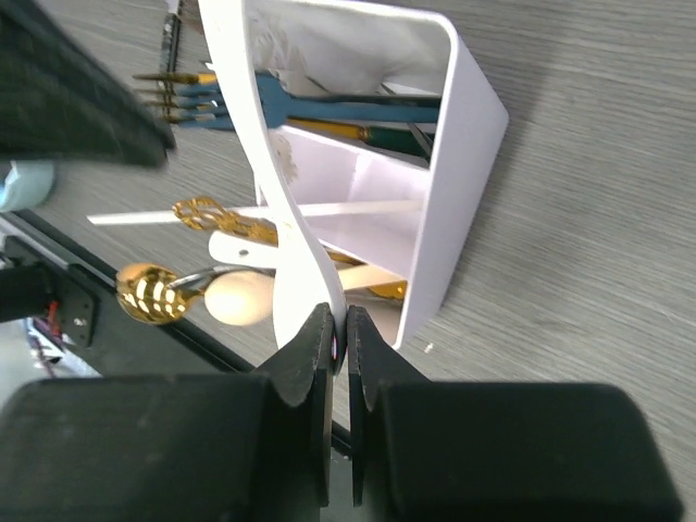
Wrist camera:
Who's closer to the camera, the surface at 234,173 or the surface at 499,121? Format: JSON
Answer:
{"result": "surface at 499,121"}
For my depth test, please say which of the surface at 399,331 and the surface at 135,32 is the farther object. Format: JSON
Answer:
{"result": "surface at 135,32"}
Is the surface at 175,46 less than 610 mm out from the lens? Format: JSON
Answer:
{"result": true}
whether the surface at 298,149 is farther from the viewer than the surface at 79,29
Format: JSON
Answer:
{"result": false}
